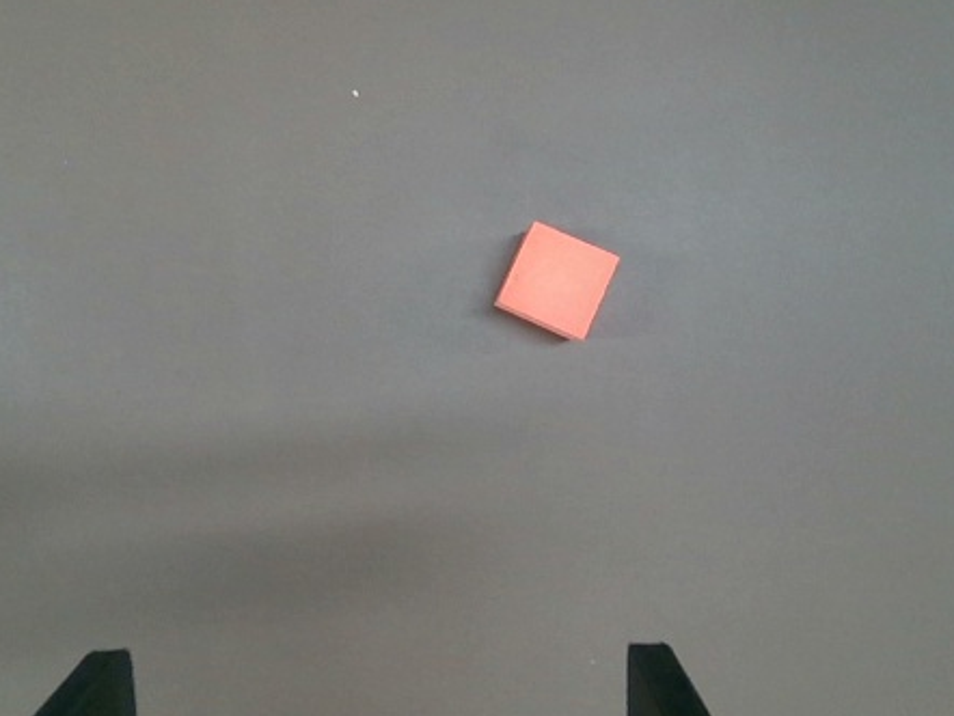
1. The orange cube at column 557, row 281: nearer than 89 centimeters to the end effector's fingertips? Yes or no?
Yes.
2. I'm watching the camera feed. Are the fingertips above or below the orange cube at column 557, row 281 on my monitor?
Below.
